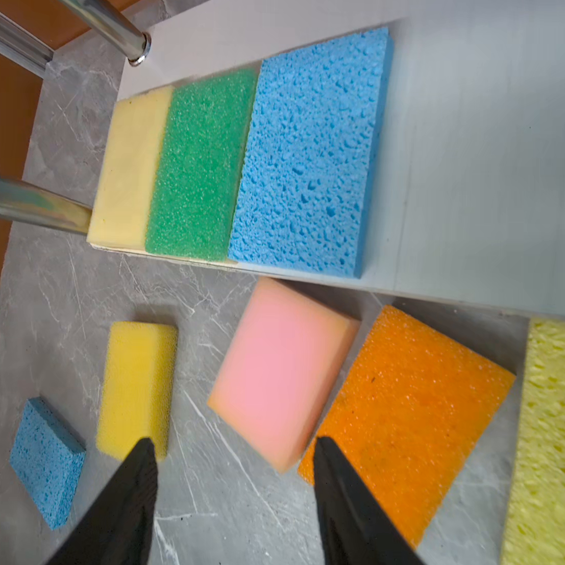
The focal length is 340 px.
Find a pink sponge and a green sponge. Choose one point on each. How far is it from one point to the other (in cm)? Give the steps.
Pink sponge: at (292, 341), depth ≈ 22.3 cm
Green sponge: at (196, 188), depth ≈ 22.1 cm
Gap across the image ≈ 11.1 cm
Depth gap = 22.3 - 22.1 = 0.2 cm
Total distance = √(gap across the image² + depth gap²) = √(11.1² + 0.2²) = 11.1 cm
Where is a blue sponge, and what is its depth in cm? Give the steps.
Location: (312, 146)
Edge pixels: (293, 268), (326, 42)
Size in the image = √((326 - 293)² + (268 - 42)²) = 228 px
Physical size ≈ 11.9 cm
Distance from the camera = focal length · physical size / size in the image = 340 · 11.9 / 228 = 17.7 cm
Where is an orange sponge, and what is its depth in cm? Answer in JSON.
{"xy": [421, 394], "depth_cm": 18.5}
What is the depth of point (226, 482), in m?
0.267
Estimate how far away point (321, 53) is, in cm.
19.2
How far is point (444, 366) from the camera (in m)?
0.181
